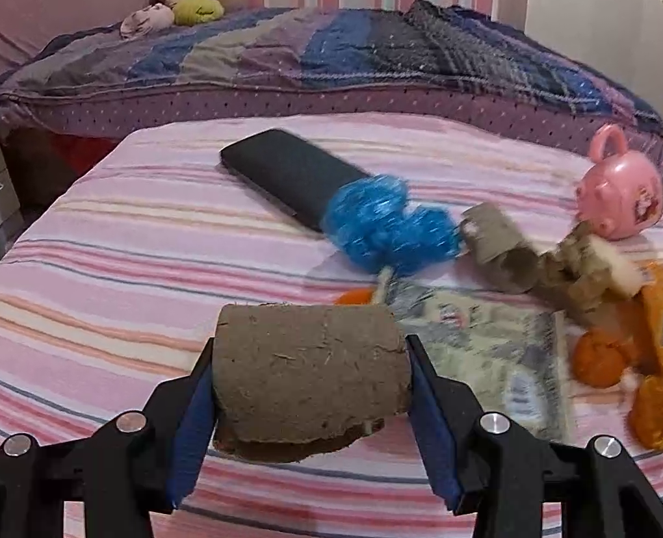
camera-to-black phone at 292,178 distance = 0.338 meters
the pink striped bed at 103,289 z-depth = 0.244 meters
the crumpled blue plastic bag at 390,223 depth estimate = 0.253 meters
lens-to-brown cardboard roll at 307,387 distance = 0.100 meters
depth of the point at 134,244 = 0.282 meters
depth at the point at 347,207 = 0.253 meters
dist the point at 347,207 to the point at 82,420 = 0.201 meters
